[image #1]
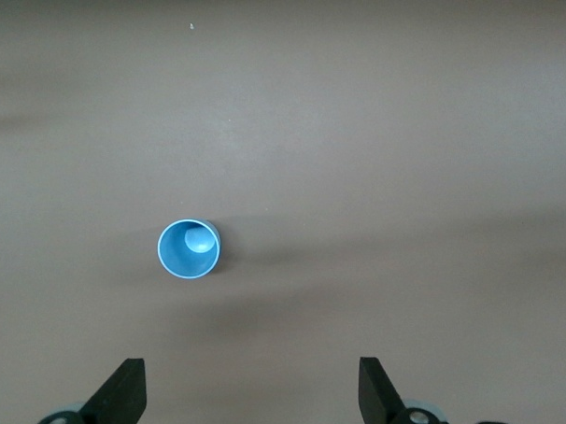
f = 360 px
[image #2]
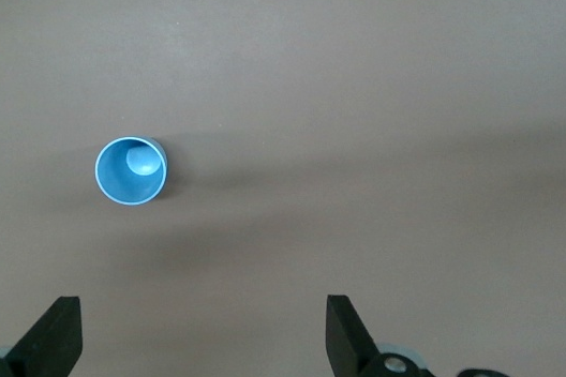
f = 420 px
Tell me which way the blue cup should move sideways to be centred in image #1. Right
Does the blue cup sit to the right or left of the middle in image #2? Left
